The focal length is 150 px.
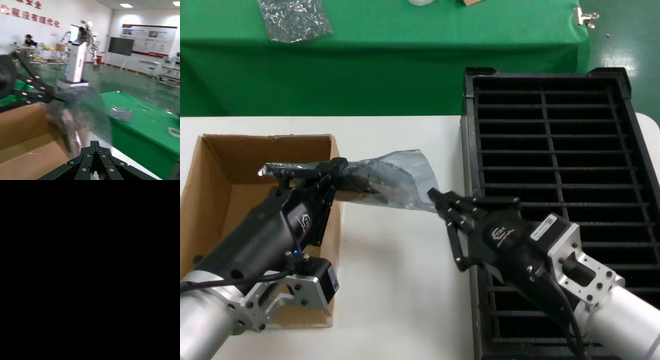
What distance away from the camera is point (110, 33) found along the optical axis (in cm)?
782.9

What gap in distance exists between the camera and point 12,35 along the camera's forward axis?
5.03m

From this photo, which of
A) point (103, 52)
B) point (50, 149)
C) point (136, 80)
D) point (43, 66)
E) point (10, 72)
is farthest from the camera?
point (103, 52)

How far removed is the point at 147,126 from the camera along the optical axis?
0.97 meters

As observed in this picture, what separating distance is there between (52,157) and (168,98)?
4.69 m

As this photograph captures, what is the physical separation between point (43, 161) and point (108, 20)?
26.740 feet

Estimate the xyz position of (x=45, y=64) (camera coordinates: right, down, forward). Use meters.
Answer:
(-1.713, -0.998, 5.673)

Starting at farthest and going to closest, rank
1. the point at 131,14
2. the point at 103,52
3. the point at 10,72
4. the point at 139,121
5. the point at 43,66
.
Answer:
the point at 103,52 > the point at 131,14 > the point at 43,66 > the point at 139,121 > the point at 10,72

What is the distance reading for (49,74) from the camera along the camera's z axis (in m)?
4.70

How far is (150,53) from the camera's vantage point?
6.90 metres

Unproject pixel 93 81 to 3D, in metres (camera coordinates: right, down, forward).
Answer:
(0.113, -0.261, 4.791)

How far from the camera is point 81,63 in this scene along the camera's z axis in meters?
3.28

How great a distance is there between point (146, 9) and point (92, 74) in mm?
4057

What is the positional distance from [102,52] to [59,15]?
2.99 m

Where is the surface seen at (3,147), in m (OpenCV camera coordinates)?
(-0.323, 0.213, 0.533)

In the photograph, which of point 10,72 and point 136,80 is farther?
point 136,80

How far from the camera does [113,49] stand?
24.904 ft

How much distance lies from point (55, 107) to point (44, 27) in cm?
605.9

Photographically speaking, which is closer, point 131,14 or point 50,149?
point 50,149

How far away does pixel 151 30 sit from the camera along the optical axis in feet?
22.19

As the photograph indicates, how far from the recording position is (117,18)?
7565 millimetres

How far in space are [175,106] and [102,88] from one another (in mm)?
1977

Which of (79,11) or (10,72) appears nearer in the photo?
(10,72)
